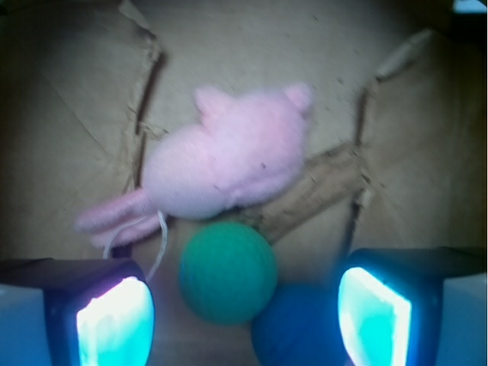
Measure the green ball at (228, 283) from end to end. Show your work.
True span ≈ 3.8 cm
Edge pixels: (228, 222), (228, 324)
Span in the image = 324 − 222 = 102 px
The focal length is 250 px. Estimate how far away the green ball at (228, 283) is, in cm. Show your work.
Distance from the camera = focal length × true span / span in the image = 250 × 3.8 / 102 = 9.3 cm
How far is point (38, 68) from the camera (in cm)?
11.2
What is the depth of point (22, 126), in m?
0.113
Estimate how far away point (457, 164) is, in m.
0.114
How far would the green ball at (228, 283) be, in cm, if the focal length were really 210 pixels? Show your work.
Distance from the camera = focal length × true span / span in the image = 210 × 3.8 / 102 = 7.8 cm
